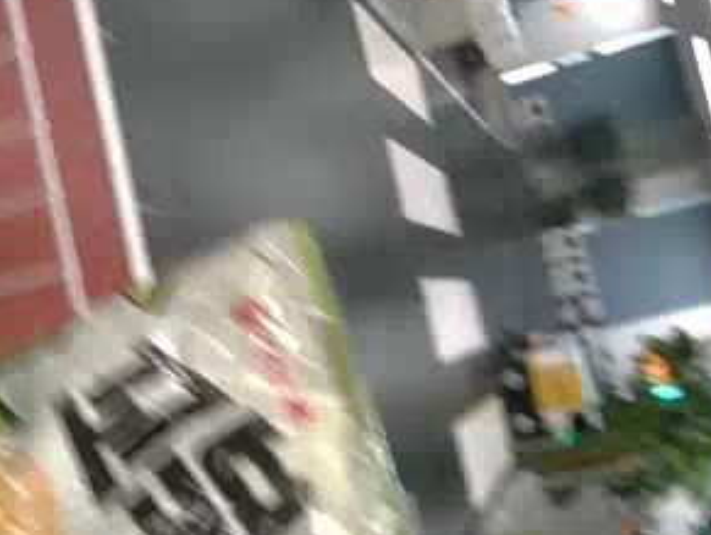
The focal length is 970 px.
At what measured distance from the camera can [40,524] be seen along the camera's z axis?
258mm

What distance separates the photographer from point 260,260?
0.31 m

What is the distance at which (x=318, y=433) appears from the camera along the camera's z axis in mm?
296

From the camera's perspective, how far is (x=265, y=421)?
29.1 cm

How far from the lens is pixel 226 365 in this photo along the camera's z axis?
29.4cm

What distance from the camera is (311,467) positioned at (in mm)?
291

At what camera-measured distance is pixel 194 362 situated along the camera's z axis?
0.29 m

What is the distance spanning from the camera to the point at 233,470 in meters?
0.28
